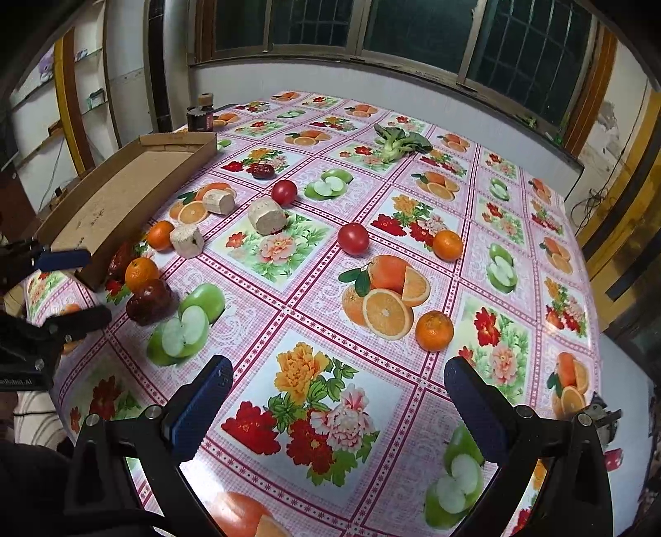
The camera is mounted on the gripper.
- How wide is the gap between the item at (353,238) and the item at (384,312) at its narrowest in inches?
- 1.5 inches
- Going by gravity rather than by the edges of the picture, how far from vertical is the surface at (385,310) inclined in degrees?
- 89 degrees
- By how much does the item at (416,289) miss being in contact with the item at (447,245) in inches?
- 1.2 inches
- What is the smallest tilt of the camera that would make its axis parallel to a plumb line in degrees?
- 38 degrees
